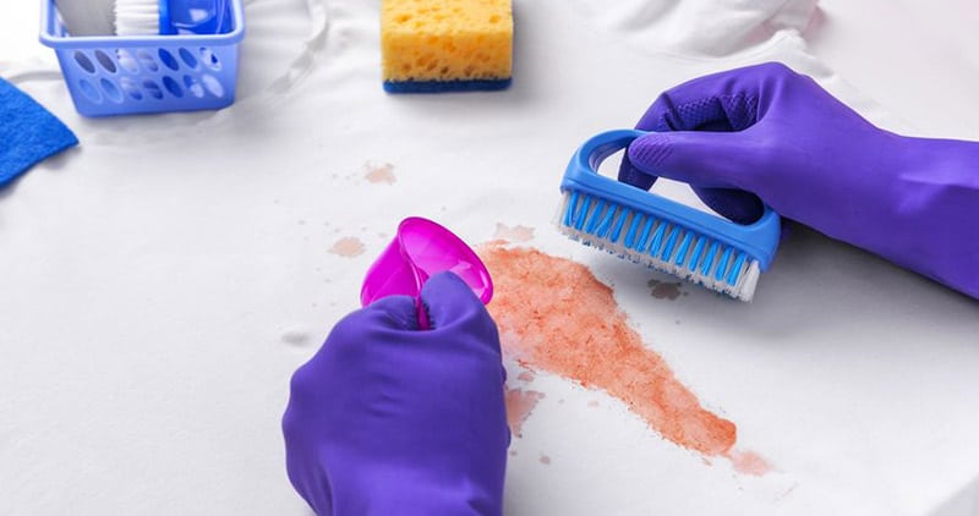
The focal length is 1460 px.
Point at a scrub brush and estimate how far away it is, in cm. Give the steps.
Location: (662, 225)
Endpoints: (562, 181), (765, 269)
Size in the image = sqrt((765 - 562)^2 + (269 - 181)^2) = 221 px
Actual size: about 12.9 cm
Distance from the camera = focal length * actual size / size in the image = 1460 * 12.9 / 221 = 85.2 cm
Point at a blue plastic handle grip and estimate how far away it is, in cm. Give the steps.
Location: (663, 206)
Endpoints: (573, 157), (774, 250)
Size in the image = sqrt((774 - 573)^2 + (250 - 157)^2) = 221 px
Actual size: about 12.8 cm
Distance from the camera = focal length * actual size / size in the image = 1460 * 12.8 / 221 = 84.6 cm
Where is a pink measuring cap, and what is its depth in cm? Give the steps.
Location: (422, 264)
Endpoints: (367, 270), (481, 261)
Size in the image = sqrt((481 - 367)^2 + (270 - 261)^2) = 114 px
Actual size: about 6.6 cm
Distance from the camera = focal length * actual size / size in the image = 1460 * 6.6 / 114 = 84.5 cm
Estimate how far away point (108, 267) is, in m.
0.88
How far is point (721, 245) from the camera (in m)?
0.84
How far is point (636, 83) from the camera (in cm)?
99.6
